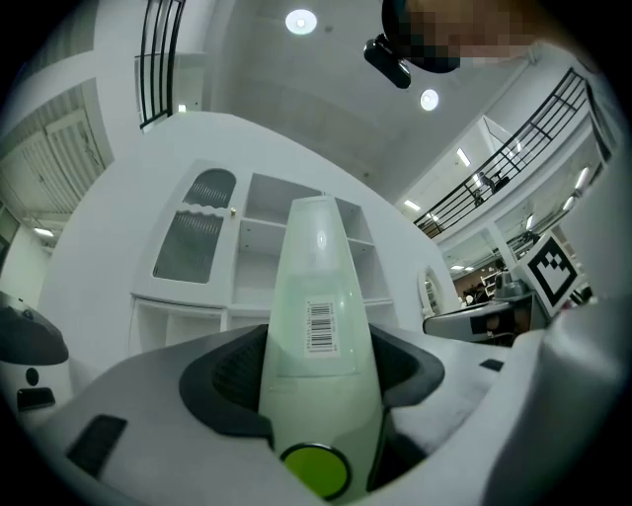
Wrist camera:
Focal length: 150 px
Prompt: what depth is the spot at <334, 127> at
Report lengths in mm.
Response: About 3605 millimetres from the camera.

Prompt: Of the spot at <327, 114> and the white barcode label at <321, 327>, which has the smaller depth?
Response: Pretty sure it's the white barcode label at <321, 327>.

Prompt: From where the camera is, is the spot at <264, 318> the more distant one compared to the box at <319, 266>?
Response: Yes.

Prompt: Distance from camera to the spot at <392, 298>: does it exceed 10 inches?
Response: Yes.

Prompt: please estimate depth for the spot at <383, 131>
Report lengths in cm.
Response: Its depth is about 364.9 centimetres.

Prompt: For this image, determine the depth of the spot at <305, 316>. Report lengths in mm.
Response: Estimated at 79 millimetres.

